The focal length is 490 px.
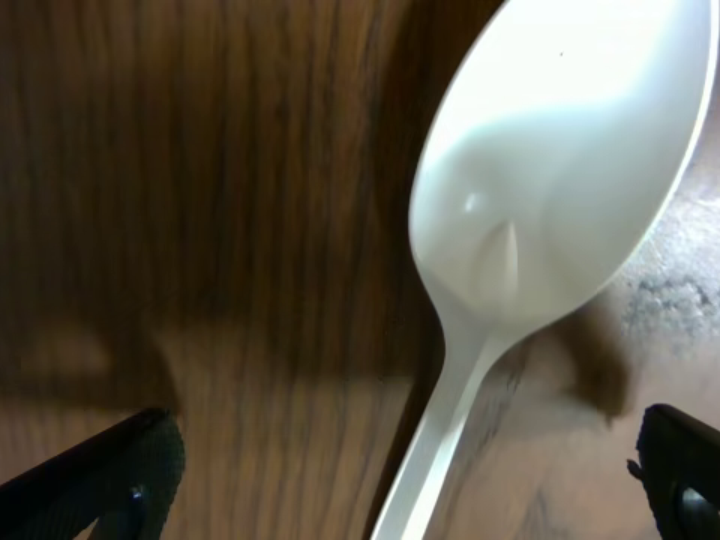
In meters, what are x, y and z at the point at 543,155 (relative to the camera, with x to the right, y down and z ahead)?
(0.029, -0.018, 0.074)

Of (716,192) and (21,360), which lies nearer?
(716,192)

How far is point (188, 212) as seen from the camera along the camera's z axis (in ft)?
0.284

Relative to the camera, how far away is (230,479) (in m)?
0.113

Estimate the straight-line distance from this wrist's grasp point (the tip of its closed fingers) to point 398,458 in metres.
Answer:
0.013

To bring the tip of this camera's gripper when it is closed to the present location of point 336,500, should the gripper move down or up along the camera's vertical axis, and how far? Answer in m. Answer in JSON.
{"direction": "down", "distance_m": 0.019}

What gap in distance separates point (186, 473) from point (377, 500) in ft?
0.143

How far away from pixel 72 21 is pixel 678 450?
118mm

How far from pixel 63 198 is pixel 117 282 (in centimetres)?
1.7

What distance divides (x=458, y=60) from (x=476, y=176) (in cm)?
1.7

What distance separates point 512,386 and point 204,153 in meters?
0.072

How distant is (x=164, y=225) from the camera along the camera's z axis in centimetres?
8.8

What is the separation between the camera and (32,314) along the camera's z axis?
99 mm

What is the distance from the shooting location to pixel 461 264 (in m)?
0.080

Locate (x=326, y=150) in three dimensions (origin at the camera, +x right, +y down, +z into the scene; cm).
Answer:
(-0.5, -1.9, 8.0)

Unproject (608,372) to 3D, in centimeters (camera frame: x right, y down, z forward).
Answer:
(4.9, 2.0, 9.2)

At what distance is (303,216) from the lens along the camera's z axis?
0.085m

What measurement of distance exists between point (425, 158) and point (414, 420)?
0.183 feet

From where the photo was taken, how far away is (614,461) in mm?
101

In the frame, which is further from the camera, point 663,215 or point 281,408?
point 281,408

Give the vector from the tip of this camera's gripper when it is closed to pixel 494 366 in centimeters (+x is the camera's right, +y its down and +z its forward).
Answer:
(1.9, -1.5, -0.1)

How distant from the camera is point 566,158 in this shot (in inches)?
2.90

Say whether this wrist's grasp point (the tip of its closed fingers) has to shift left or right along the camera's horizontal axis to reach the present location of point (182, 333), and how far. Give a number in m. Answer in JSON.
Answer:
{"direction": "left", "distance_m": 0.042}

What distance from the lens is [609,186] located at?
74mm
